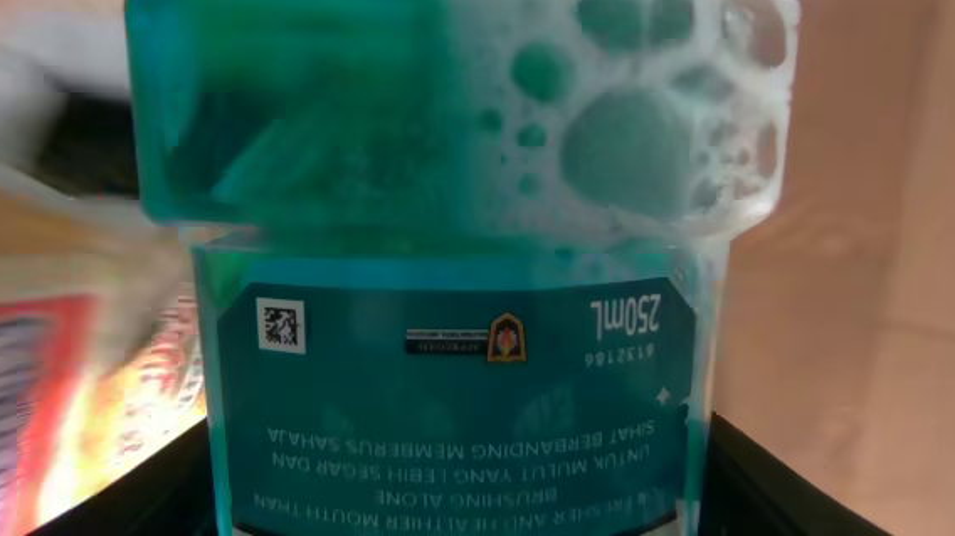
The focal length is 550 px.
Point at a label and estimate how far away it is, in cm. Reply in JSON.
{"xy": [449, 410], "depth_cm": 5.9}
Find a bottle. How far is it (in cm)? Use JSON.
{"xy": [464, 115], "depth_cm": 6.2}
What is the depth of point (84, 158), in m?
0.122
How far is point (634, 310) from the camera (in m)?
0.062
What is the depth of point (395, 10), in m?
0.060
